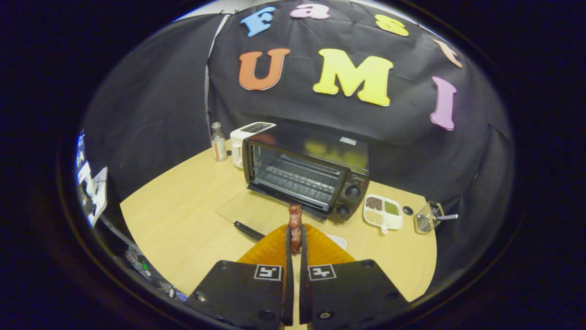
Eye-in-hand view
**Question:** What's the camera-distance offset of the black toaster oven near 316,174 beyond the wooden table near 183,220? In m, please.
**Answer:** Around 0.21 metres.

**Question:** What depth would a depth sensor at the camera report for pixel 248,69? In m, please.
**Answer:** Around 0.60 metres.

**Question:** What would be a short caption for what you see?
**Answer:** Gripper facing a toaster oven on a table

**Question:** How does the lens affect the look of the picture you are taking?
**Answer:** The view is a strongly curved fisheye image with dark, vignetted edges.

**Question:** Does the gap between the lens and pixel 214,169 exceed 0.3 metres? Write 1 for yes and 0 for no.
**Answer:** 1

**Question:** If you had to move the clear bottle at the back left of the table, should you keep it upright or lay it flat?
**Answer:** Upright

